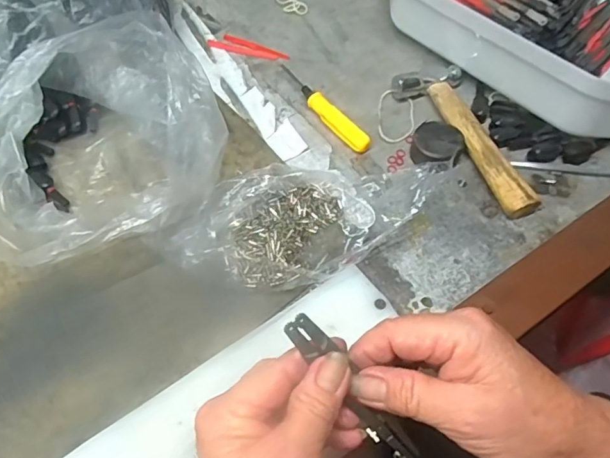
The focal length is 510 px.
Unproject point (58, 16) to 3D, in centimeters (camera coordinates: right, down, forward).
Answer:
(-19.4, -16.7, 38.8)

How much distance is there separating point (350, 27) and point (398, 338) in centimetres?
37.2

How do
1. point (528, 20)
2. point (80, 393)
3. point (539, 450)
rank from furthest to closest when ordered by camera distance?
point (528, 20) > point (80, 393) > point (539, 450)

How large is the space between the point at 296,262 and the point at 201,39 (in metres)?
0.265

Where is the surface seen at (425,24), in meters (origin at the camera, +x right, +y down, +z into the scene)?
(0.106, -0.181, 0.461)

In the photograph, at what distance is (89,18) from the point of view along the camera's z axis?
1.411ft

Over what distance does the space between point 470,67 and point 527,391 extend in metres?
0.313

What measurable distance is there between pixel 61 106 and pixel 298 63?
21.8cm

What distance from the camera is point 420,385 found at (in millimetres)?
242

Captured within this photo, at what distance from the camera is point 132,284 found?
0.357m

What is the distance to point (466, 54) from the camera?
449 millimetres

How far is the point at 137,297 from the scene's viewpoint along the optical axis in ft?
1.157

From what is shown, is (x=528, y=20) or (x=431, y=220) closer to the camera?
(x=431, y=220)

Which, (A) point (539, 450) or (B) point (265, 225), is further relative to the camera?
(B) point (265, 225)

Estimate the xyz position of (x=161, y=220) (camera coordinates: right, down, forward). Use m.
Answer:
(-0.107, -0.006, 0.370)

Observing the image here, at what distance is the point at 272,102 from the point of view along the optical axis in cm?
46.0

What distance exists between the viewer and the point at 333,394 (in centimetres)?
23.8

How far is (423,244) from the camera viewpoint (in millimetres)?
383

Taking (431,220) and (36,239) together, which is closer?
(36,239)

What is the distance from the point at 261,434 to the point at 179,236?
0.552 feet

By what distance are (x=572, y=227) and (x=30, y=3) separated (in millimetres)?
450

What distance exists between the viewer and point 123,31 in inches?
15.23

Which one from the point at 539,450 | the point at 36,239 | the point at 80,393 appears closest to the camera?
the point at 539,450
